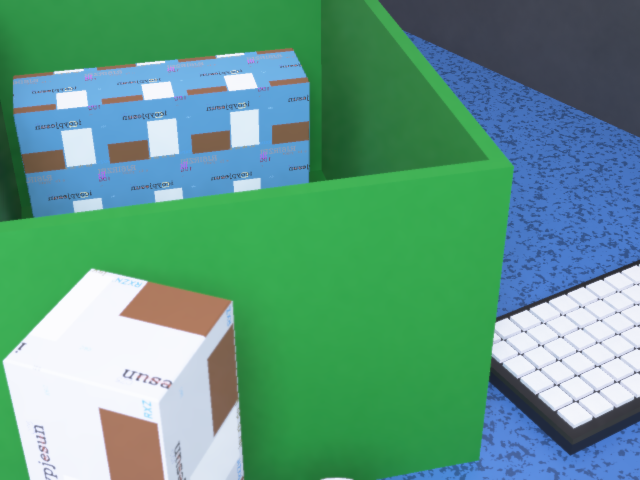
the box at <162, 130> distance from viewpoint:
772 mm
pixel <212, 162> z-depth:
800 mm
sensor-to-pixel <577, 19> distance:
1043 mm
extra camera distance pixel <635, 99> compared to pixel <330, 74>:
137 mm
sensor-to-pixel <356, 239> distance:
540 mm
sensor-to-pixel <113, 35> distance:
851 mm
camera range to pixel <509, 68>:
1145 mm
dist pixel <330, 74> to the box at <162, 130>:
180 mm
